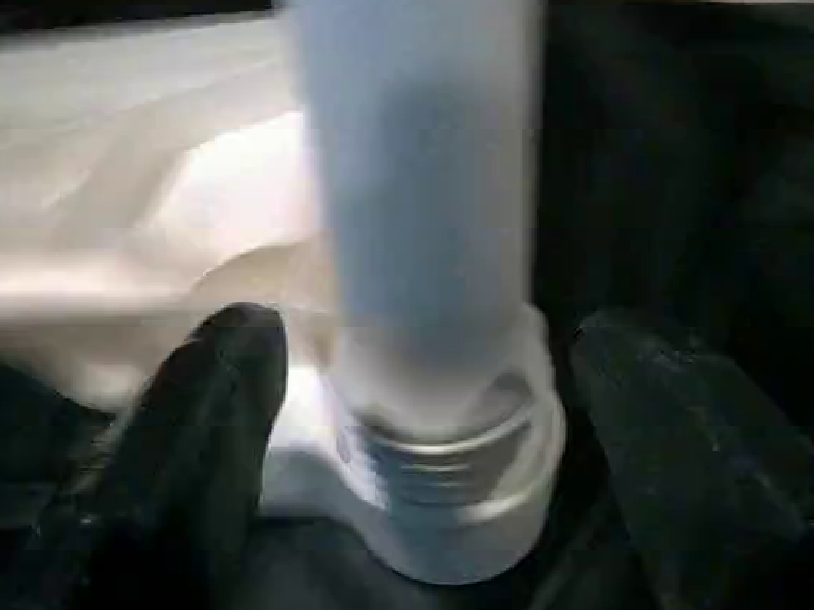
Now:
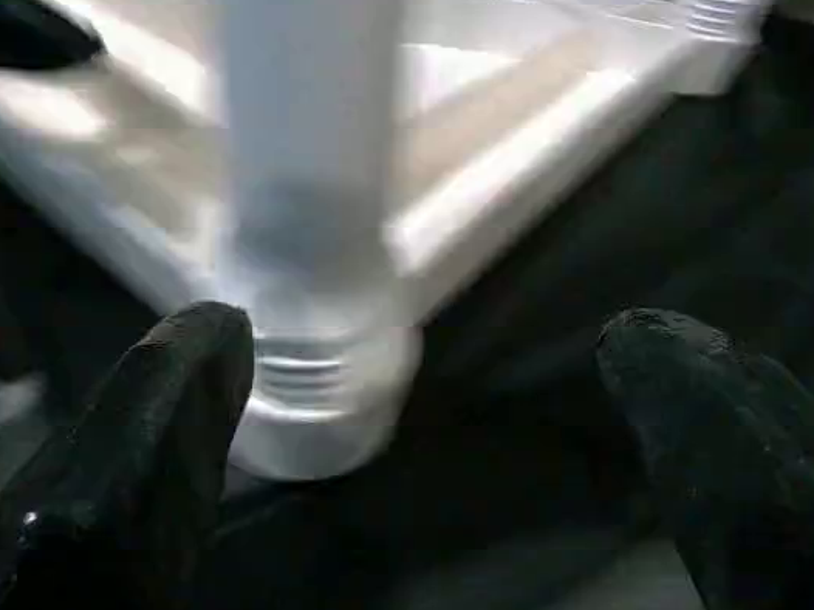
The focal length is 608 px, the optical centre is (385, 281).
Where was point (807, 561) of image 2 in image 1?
on the gripper
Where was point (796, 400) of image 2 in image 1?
on the gripper
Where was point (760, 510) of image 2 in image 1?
on the gripper
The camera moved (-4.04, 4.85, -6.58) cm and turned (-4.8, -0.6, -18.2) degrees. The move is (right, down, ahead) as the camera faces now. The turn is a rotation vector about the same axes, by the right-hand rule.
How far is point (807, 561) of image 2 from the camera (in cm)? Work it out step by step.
Same point in image 1: it moves with the camera, so can't triangulate
Estimated depth ≈ 6.3 cm
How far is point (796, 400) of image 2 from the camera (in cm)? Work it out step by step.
Same point in image 1: it moves with the camera, so can't triangulate
Estimated depth ≈ 7.4 cm
